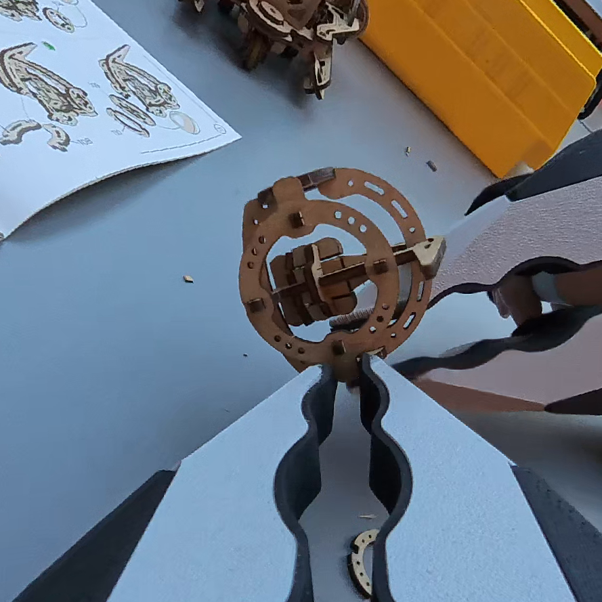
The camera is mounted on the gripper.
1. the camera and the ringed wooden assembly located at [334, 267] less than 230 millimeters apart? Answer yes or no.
yes
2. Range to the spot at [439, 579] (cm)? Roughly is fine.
7
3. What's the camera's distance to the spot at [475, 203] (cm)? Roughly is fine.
20
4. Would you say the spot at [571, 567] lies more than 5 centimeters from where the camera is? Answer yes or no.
yes
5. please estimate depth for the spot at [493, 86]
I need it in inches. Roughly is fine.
19
